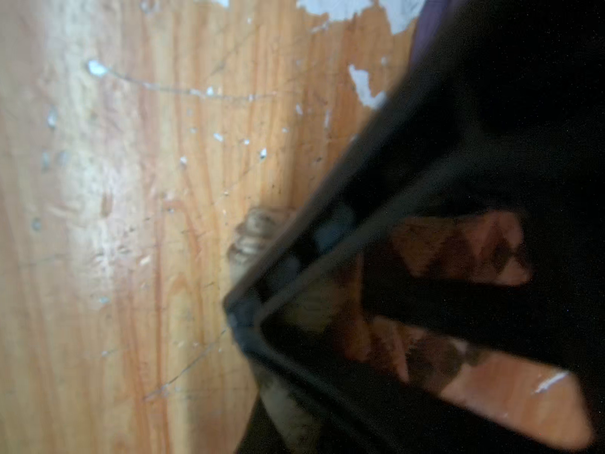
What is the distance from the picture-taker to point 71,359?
7.9cm

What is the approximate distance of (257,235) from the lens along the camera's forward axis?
0.283ft

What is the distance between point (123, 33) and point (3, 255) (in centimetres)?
6.4

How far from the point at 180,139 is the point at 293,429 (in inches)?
3.04

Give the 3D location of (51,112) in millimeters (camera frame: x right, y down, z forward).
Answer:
(-63, -27, 63)

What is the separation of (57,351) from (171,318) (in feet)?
0.11

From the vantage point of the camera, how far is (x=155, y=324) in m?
0.08

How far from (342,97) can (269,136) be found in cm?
2.7

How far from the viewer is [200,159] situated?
0.07 meters

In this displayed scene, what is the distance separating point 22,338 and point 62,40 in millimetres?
77

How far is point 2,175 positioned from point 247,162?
61 mm

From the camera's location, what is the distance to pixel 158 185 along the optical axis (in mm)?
74

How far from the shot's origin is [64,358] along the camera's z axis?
0.08 metres

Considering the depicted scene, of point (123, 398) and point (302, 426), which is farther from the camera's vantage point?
point (123, 398)

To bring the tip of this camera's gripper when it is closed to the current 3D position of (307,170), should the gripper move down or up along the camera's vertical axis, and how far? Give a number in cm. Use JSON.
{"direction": "up", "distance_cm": 6.6}

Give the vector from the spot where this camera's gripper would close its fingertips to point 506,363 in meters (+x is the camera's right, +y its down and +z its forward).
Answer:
(0.119, 0.025, 0.053)

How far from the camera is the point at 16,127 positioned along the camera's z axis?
0.06 m

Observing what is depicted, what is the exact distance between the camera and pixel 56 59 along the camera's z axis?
0.06 meters

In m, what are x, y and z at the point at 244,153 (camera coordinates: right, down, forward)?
(-0.018, -0.022, 0.078)

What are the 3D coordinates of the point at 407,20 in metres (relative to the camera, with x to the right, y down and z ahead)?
(0.034, -0.064, 0.082)

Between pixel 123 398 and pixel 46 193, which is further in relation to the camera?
pixel 123 398

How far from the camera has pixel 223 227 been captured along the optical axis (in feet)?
0.27

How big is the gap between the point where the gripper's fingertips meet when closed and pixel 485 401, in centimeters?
13.1

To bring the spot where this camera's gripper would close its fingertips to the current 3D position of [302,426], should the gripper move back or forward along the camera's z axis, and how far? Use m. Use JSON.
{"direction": "back", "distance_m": 0.034}
